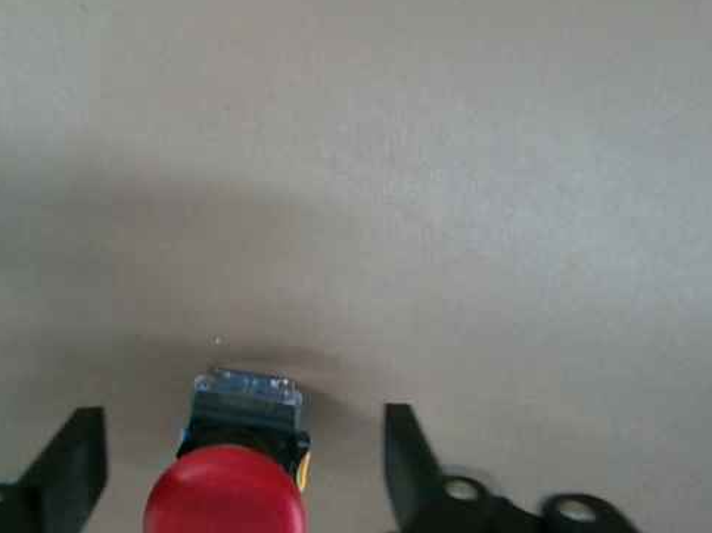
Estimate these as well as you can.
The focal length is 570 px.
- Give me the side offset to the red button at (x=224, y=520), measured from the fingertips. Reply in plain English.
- That's 0.3 centimetres to the left.
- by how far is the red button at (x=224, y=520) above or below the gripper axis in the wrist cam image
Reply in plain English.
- Offset is 0.8 centimetres down.
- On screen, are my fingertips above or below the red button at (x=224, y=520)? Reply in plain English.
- The fingertips appear above the red button at (x=224, y=520) in the image.
